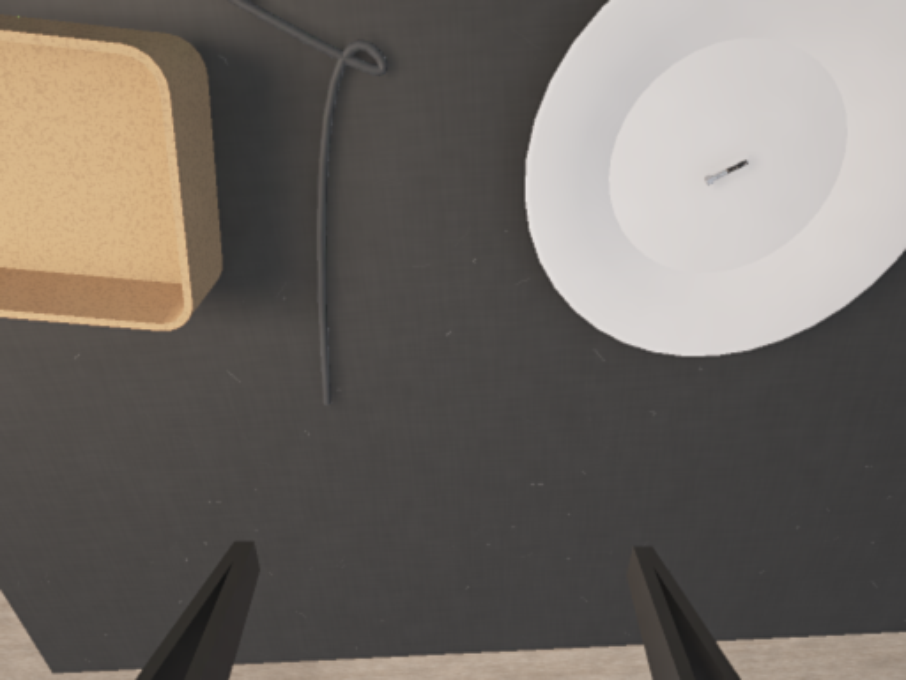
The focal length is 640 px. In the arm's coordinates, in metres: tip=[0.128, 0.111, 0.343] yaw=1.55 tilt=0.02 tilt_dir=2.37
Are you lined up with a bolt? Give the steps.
Bolt: pixel (724, 172)
Where the gripper would land: (445, 179)
Gap right in the picture ~ 0.140 m
Gap up in the picture ~ 0.008 m
Picture right, in the arm's axes = (cos(yaw), sin(yaw)) = (cos(1.55), sin(1.55)) = (0.021, 1.000)
Picture up, in the arm's axes = (-sin(yaw), cos(yaw)) = (-1.000, 0.021)
Move = gap right * picture right + gap up * picture up = 0.140 * (0.021, 1.000) + 0.008 * (-1.000, 0.021) = (-0.005, 0.140) m
Target = tip + move = (0.128, 0.111) + (-0.005, 0.140) = (0.123, 0.251) m
Distance to move = sqrt((-0.005)**2 + 0.140**2) = 0.140 m
Lined up (within 0.02 m)? 0.140 >= 0.02, so no
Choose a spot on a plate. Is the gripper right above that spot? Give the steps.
Plate: pixel (699, 119)
Where the gripper would land: (445, 179)
Gap right in the picture ~ 0.123 m
Gap up in the picture ~ 0.033 m
Picture right, in the arm's axes = (cos(yaw), sin(yaw)) = (cos(1.55), sin(1.55)) = (0.021, 1.000)
Picture up, in the arm's axes = (-sin(yaw), cos(yaw)) = (-1.000, 0.021)
Move = gap right * picture right + gap up * picture up = 0.123 * (0.021, 1.000) + 0.033 * (-1.000, 0.021) = (-0.030, 0.124) m
Target = tip + move = (0.128, 0.111) + (-0.030, 0.124) = (0.098, 0.235) m
Distance to move = sqrt((-0.030)**2 + 0.124**2) = 0.128 m
Lined up (within 0.02 m)? 0.128 >= 0.02, so no
